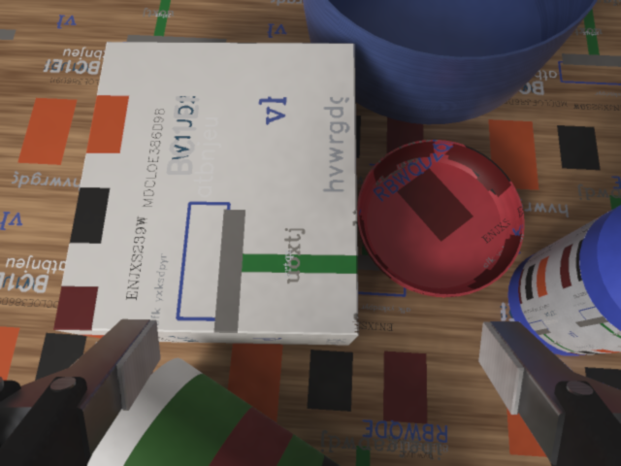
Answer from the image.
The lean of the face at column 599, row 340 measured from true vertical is 0°.
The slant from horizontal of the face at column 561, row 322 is 90°.
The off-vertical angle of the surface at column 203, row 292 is 90°.
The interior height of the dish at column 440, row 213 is 1.5 centimetres.
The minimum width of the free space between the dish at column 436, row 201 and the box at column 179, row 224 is 0.4 centimetres.
